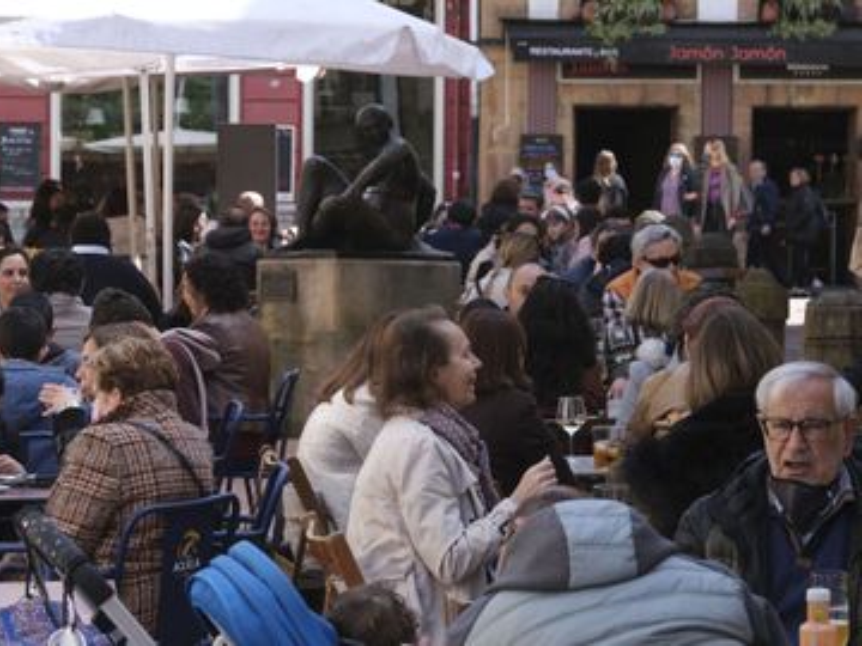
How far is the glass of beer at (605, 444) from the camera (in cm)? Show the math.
Opposite edges: (607, 425), (607, 469)
Physical span ≈ 15.1 cm
Span in pixels = 469 − 425 = 44 px
Focal length ≈ 2920 px
Distance = focal length × physical span ÷ span in pixels = 2920 × 15.1 ÷ 44 = 1002.1 cm
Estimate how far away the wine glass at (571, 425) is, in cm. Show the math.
Opposite edges: (572, 395), (572, 451)
Physical span ≈ 21.1 cm
Span in pixels = 451 − 395 = 56 px
Distance = focal length × physical span ÷ span in pixels = 2920 × 21.1 ÷ 56 = 1100.2 cm
